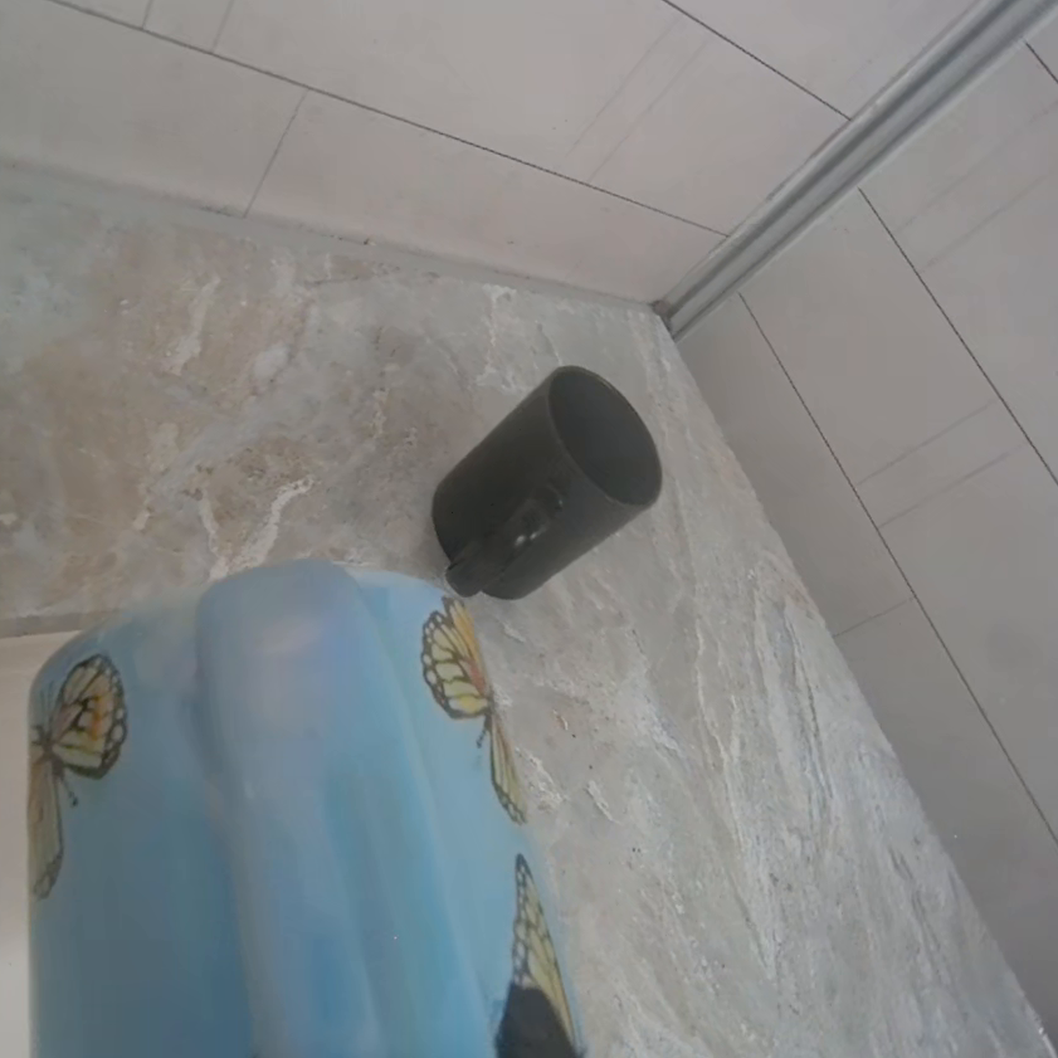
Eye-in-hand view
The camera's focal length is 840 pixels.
Looking from the camera, should the label 'the black mug is on the left of the teal handle' be rejected?
Yes.
Would the left-right distance between the teal handle and the black mug start shrinking if the teal handle rolled toward the right of the picture?
Yes.
